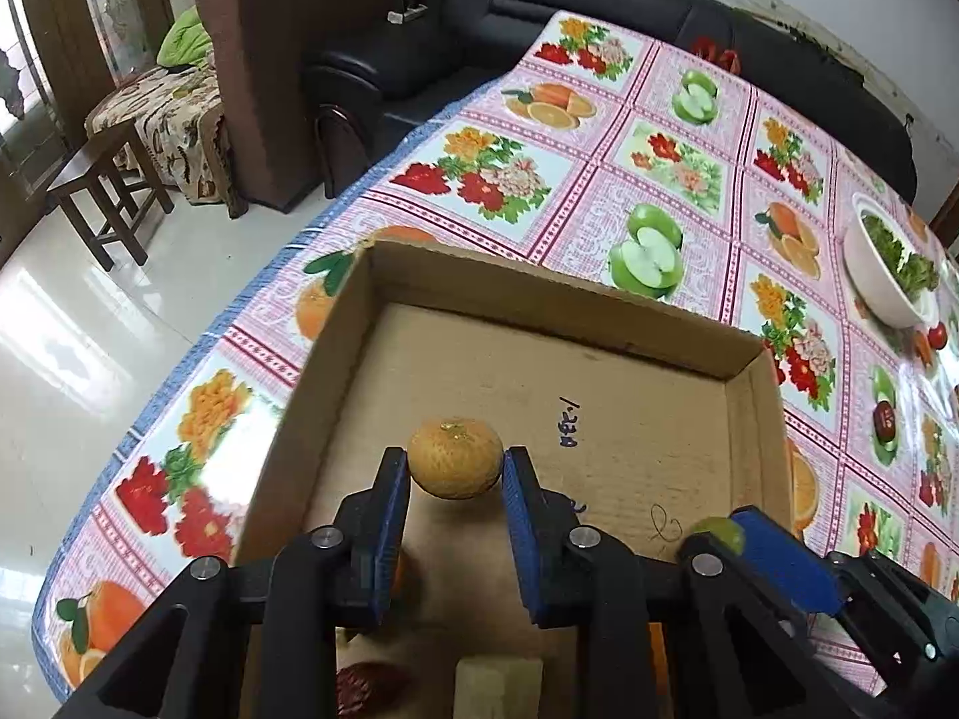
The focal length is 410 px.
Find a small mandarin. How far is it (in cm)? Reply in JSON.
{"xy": [455, 458], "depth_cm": 11.3}
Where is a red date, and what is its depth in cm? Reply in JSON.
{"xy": [368, 683], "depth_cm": 10.4}
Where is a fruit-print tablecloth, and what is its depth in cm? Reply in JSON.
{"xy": [609, 195], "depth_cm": 25.6}
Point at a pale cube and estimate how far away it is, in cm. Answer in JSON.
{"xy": [497, 700], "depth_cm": 9.4}
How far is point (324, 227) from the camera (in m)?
0.232
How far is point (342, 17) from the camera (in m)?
0.927
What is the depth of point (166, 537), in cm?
13.7
